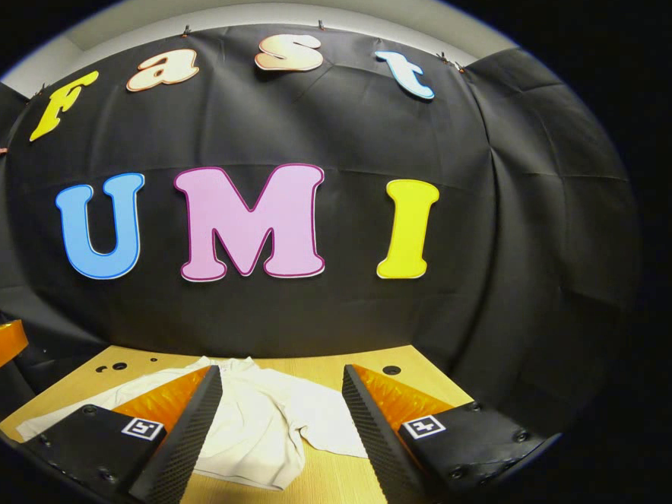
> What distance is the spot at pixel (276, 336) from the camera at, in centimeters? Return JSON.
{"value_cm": 65.6}
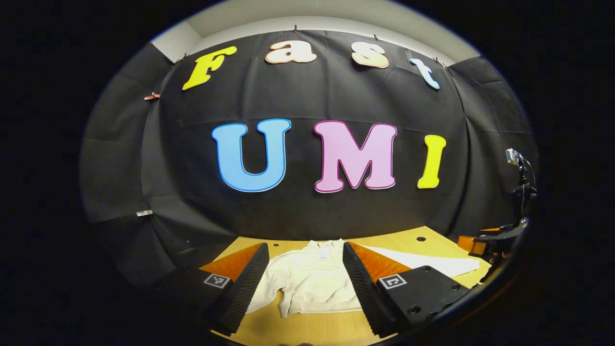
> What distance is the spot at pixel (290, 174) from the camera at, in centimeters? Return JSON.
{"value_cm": 59.7}
